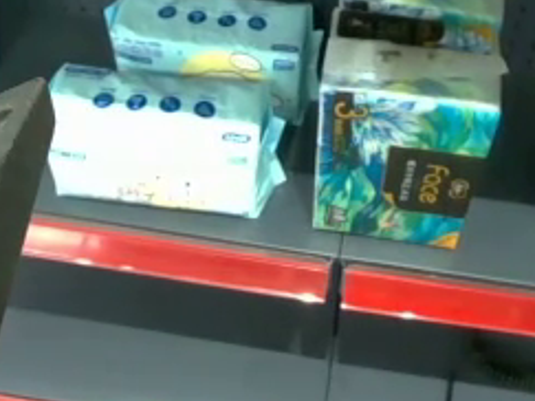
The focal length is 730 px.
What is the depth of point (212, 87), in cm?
65.5
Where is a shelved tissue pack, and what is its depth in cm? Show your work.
Position in the image: (164, 142)
Endpoints: (160, 206), (172, 74)
Span in the image = √((172 − 160)² + (206 − 74)²) = 133 px
Real span ≈ 12.0 cm
Distance from the camera = focal length × real span / span in the image = 730 × 12.0 / 133 = 65.9 cm
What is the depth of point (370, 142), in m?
0.56
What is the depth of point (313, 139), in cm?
73.2
